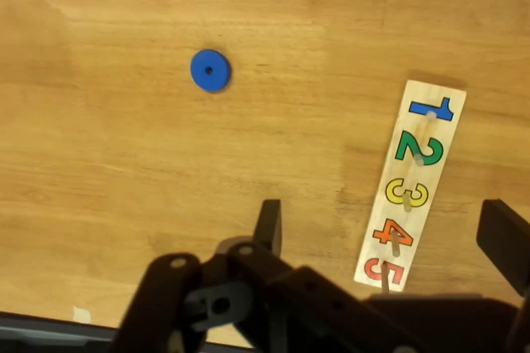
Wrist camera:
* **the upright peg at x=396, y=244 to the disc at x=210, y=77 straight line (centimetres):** 25
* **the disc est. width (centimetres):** 4
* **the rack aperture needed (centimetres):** 6
